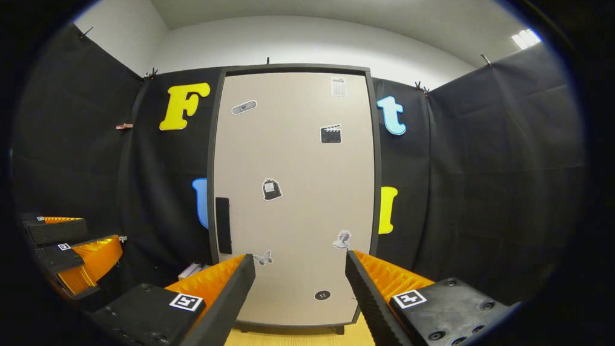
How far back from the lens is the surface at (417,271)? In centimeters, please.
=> Roughly 89.2 cm.
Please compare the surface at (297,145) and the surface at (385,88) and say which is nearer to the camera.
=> The surface at (297,145).
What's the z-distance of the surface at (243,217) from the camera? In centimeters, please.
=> Roughly 40.6 cm.
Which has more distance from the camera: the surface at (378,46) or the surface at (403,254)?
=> The surface at (378,46).
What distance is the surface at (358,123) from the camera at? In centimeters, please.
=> Roughly 41.3 cm.
